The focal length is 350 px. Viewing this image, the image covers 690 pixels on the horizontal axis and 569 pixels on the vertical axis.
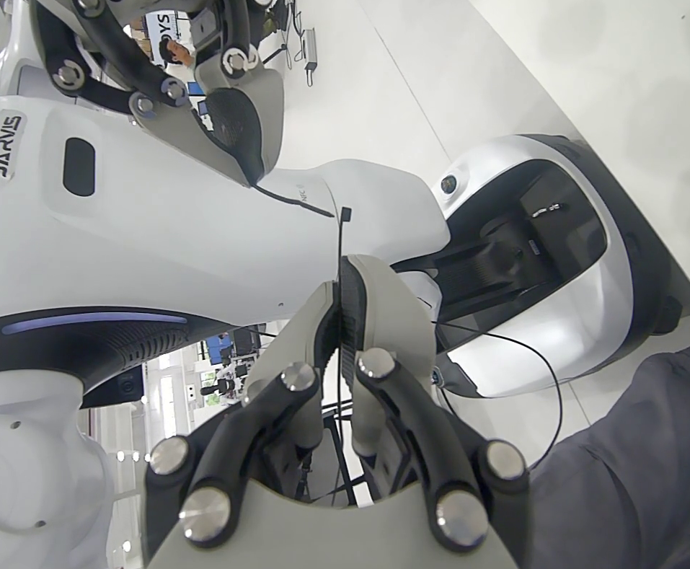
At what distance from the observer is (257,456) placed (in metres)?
0.072

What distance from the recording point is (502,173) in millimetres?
806

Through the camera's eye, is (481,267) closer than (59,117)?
No

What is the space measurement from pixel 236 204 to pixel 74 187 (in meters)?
0.147

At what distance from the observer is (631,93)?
248 mm

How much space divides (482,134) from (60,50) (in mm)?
1357

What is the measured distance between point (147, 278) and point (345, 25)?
2.292 meters

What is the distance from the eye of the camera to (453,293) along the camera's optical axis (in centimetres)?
91.8

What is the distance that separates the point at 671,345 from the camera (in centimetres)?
72.7

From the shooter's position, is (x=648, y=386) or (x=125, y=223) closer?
(x=125, y=223)

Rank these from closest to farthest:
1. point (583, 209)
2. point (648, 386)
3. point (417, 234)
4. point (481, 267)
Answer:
point (417, 234) < point (648, 386) < point (583, 209) < point (481, 267)

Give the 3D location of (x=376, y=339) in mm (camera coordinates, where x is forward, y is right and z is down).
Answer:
(98, 9, 15)

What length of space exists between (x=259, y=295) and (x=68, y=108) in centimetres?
25.6

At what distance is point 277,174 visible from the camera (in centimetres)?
43.2

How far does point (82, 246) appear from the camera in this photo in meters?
0.250

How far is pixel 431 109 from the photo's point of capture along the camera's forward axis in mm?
1448

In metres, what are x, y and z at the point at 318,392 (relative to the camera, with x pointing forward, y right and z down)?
(0.086, -0.006, 0.027)

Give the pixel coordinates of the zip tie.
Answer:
[341,232]
